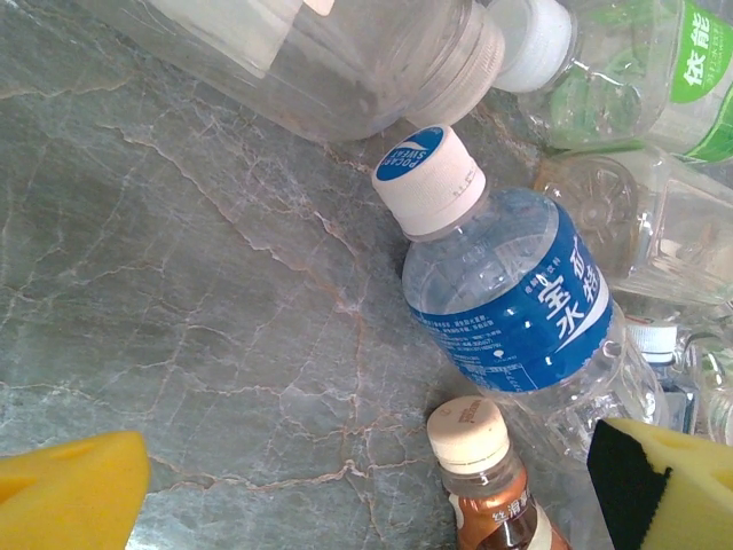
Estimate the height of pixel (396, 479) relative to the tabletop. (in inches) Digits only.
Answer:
0.0
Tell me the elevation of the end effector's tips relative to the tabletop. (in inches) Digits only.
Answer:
3.0
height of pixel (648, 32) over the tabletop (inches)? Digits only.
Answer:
2.1
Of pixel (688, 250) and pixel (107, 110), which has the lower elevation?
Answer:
pixel (107, 110)
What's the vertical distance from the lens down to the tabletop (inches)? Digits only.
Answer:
5.9
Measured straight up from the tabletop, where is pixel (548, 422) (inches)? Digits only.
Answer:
1.9
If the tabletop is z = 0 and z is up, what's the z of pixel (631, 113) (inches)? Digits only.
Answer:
1.9
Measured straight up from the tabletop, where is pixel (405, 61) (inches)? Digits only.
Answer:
1.9
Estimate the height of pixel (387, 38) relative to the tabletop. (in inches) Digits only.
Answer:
1.9
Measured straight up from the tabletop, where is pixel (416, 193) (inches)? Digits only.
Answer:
1.7
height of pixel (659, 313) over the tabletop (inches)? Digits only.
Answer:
1.4
